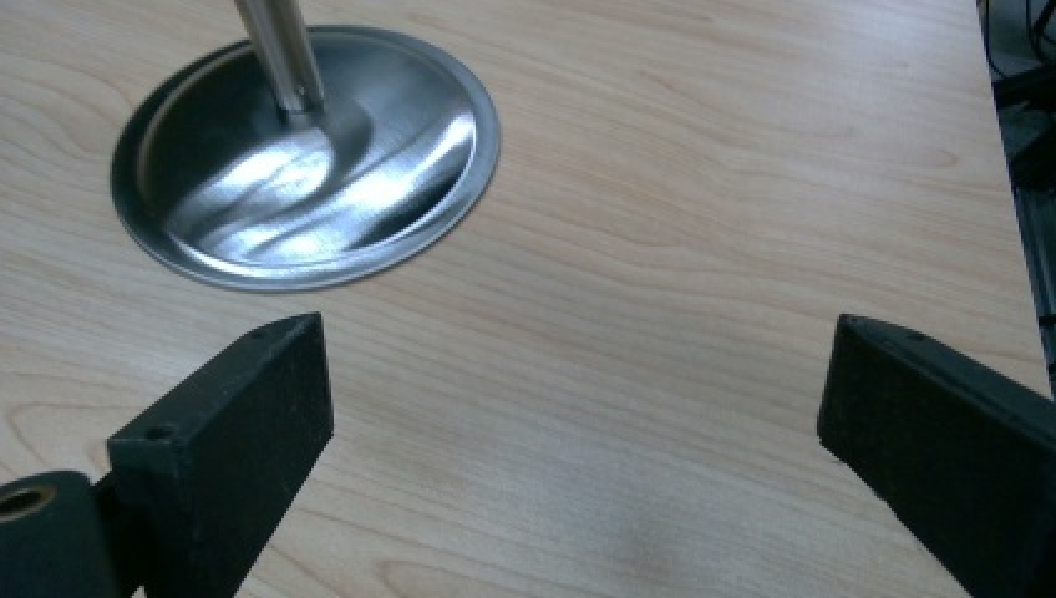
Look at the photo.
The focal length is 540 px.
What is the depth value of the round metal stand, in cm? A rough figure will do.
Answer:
Roughly 20 cm.
